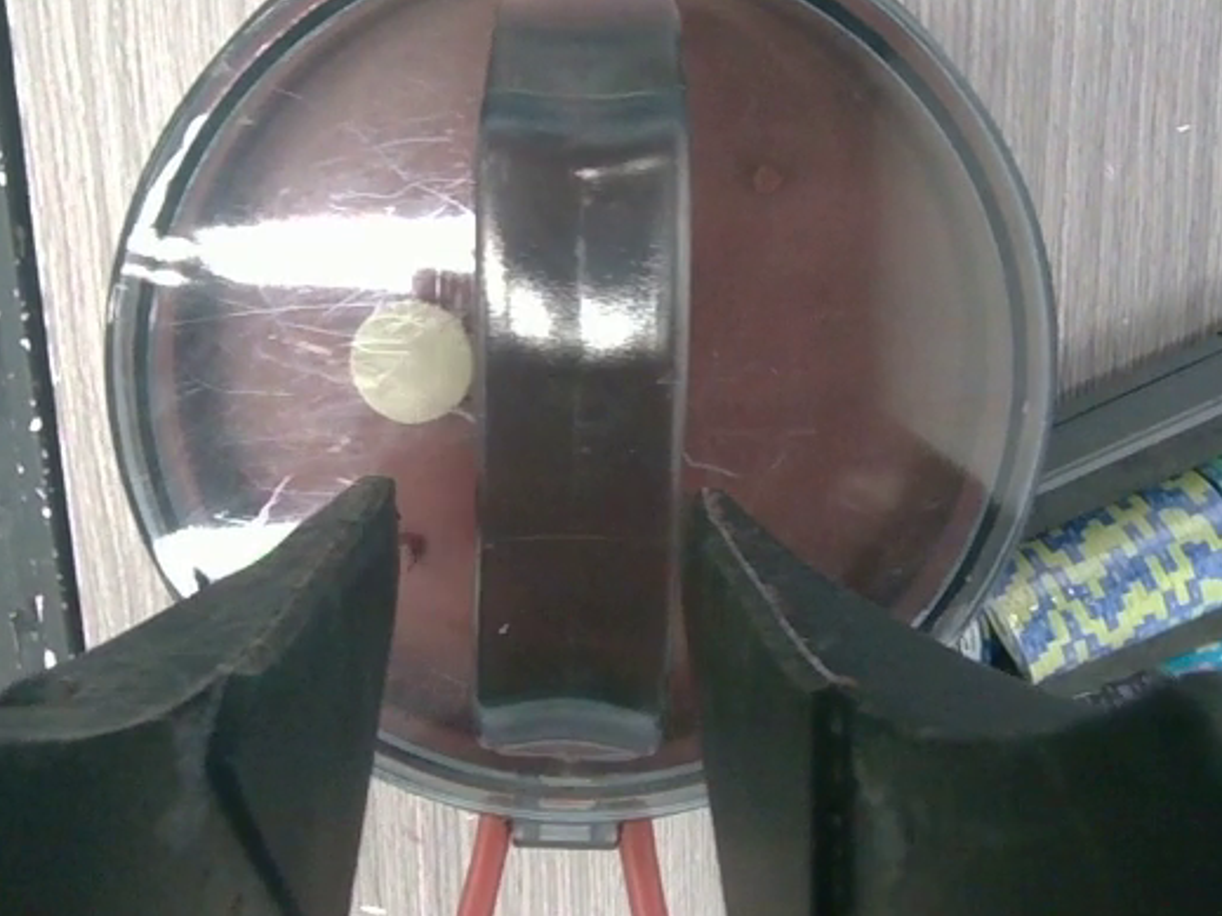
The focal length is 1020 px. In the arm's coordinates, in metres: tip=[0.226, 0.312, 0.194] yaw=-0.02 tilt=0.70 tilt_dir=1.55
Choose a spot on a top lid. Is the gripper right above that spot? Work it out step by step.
Top lid: pixel (792, 175)
Going straight down, the gripper lands at: (534, 509)
Error right in the picture: about 0.038 m
Error up in the picture: about 0.048 m
Picture right, in the arm's axes = (cos(yaw), sin(yaw)) = (cos(-0.02), sin(-0.02)) = (1.000, -0.020)
Picture up, in the arm's axes = (-sin(yaw), cos(yaw)) = (0.020, 1.000)
Move = error right * picture right + error up * picture up = 0.038 * (1.000, -0.020) + 0.048 * (0.020, 1.000) = (0.039, 0.047) m
New position = tip + move = (0.226, 0.312) + (0.039, 0.047) = (0.265, 0.359) m
Distance to move = sqrt(0.039^2 + 0.047^2) = 0.061 m
Lined up (within 0.02 m)? 0.061 >= 0.02, so no
